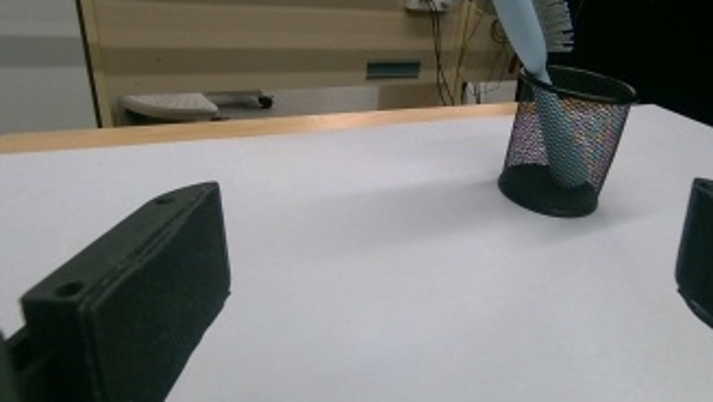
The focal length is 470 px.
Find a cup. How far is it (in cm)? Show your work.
Pixel: (572, 109)
Opposite edges: (510, 131), (613, 152)
Span in pixels = sqrt((613 - 510)^2 + (152 - 131)^2) = 105 px
Real span ≈ 7.6 cm
Distance from the camera = focal length * real span / span in pixels = 470 * 7.6 / 105 = 34.0 cm
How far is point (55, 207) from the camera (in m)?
0.296
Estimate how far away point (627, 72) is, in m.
1.630
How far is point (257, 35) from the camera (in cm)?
140.7
